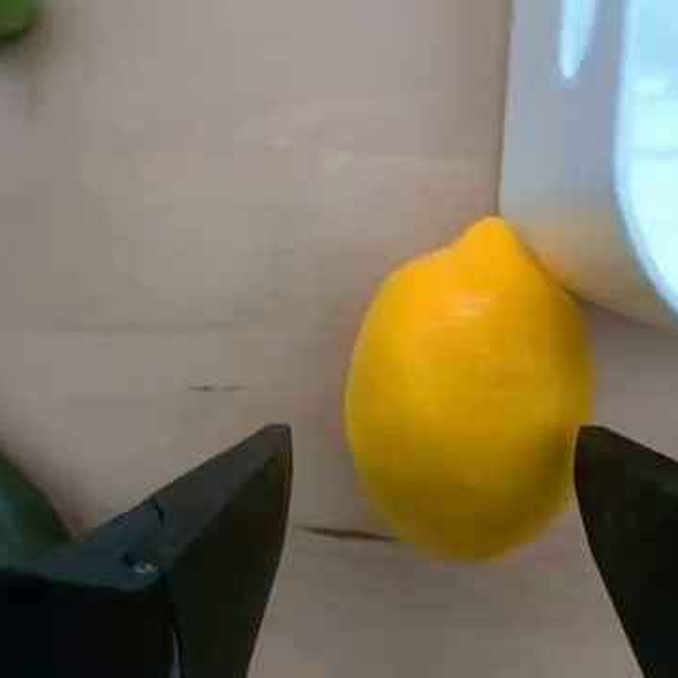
Horizontally speaking, is the white tray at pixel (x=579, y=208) right of the tool tip? yes
Horizontally speaking, is the yellow lemon right of the tool tip? yes
Vertically, in the tool's frame, how far is it from the tool tip's line to the white tray? 4.1 centimetres up
